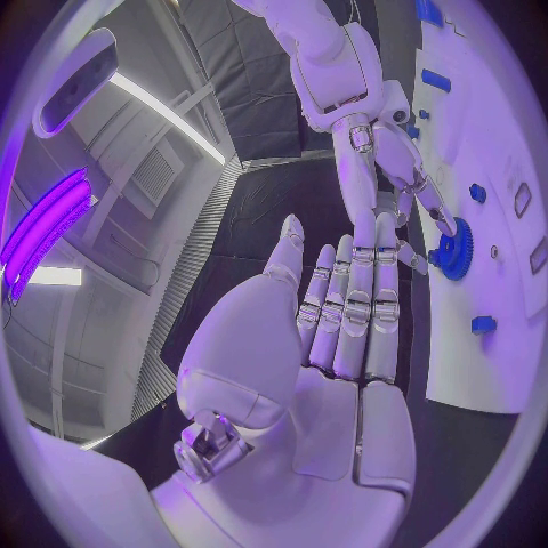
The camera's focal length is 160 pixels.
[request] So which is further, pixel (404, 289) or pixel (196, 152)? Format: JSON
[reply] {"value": "pixel (196, 152)"}
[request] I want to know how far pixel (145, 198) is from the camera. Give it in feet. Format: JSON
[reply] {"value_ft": 5.0}
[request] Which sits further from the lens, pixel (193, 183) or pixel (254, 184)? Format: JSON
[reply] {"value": "pixel (193, 183)"}
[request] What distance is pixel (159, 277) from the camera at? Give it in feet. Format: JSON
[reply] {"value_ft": 5.1}
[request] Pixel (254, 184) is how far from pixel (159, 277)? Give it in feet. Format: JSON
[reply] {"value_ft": 4.6}
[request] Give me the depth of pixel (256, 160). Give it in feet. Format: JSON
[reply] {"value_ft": 4.8}
